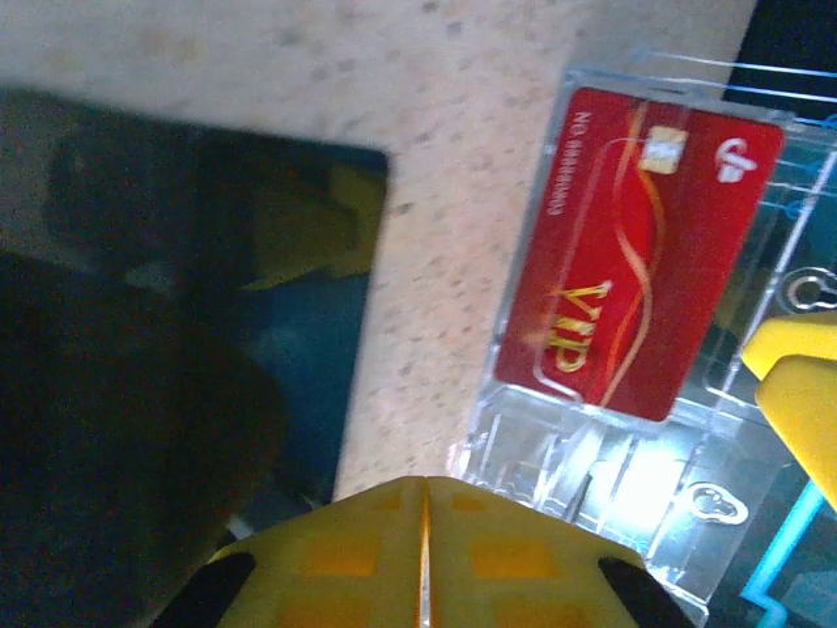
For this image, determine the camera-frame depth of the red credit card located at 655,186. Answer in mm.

Approximately 133 mm

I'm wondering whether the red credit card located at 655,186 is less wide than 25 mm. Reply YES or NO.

NO

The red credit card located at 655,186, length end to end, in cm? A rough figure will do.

Approximately 8 cm

